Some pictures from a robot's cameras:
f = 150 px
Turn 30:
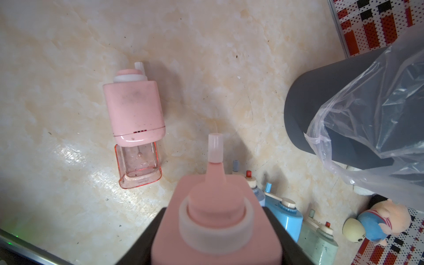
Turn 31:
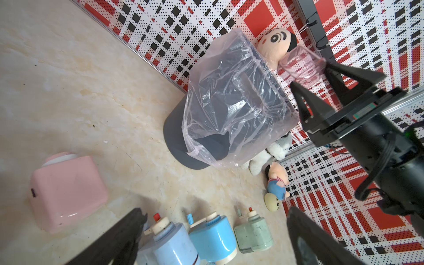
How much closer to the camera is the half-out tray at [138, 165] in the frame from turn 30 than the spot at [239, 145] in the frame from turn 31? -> 0.060 m
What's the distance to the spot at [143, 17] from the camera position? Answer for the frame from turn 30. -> 0.220 m
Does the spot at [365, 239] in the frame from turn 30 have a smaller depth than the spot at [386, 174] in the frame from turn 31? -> no
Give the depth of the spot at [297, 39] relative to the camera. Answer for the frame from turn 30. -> 0.344 m
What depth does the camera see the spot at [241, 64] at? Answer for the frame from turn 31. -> 0.242 m
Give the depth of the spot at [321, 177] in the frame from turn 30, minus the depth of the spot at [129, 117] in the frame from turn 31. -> 0.079 m
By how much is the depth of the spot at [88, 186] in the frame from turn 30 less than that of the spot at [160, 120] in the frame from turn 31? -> 0.211 m
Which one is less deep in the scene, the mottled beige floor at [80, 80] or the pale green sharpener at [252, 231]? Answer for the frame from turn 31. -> the mottled beige floor
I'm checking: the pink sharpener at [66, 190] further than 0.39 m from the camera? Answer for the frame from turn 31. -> no
